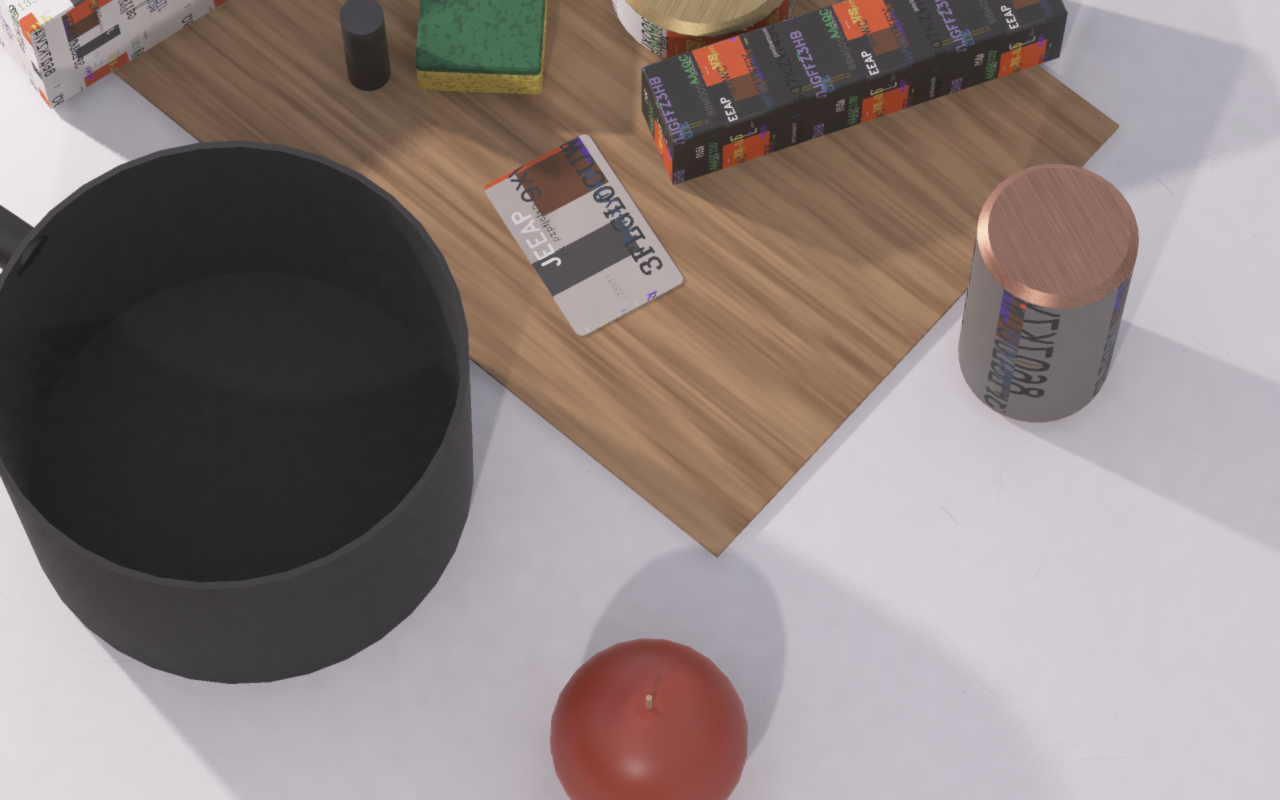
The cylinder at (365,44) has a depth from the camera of 1.8 m.
